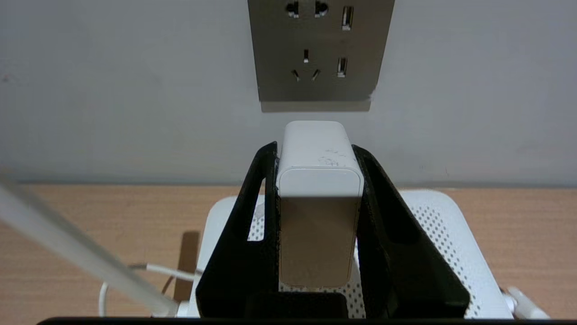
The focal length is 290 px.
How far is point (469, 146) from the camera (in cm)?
23.5
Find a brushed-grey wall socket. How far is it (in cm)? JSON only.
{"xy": [316, 53], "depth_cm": 17.7}
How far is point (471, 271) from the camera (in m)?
0.18
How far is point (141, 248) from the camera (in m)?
0.24
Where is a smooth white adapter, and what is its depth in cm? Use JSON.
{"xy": [319, 175], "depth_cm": 8.5}
